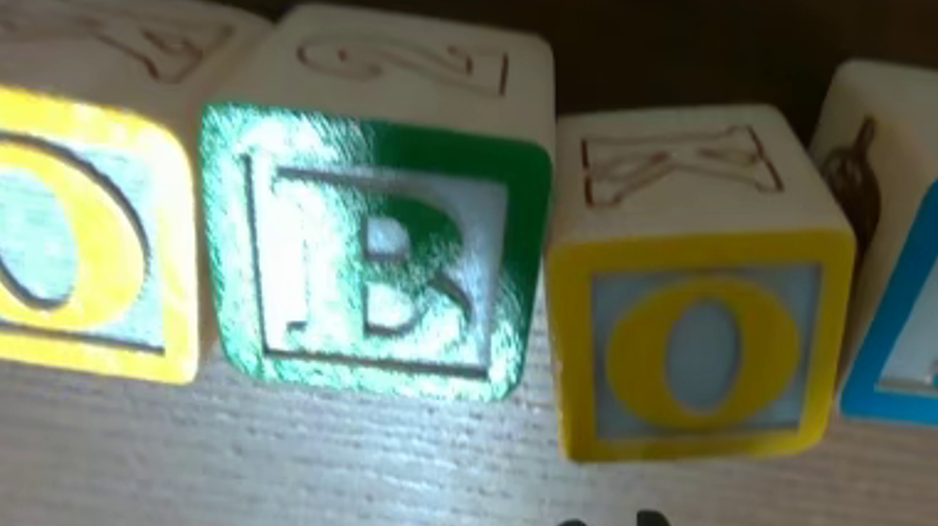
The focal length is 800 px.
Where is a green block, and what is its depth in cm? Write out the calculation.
Position in the image: (376, 218)
Edges: (209, 236), (537, 274)
Apparent span = sqrt((537 - 209)**2 + (274 - 236)**2) = 330 px
True span ~ 3.0 cm
Depth = focal length * true span / apparent span = 800 * 3.0 / 330 = 7.3 cm
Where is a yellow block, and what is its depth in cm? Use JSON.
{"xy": [35, 134], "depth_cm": 6.6}
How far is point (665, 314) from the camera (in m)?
0.078
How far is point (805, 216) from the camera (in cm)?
7.6
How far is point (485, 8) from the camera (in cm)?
9.1
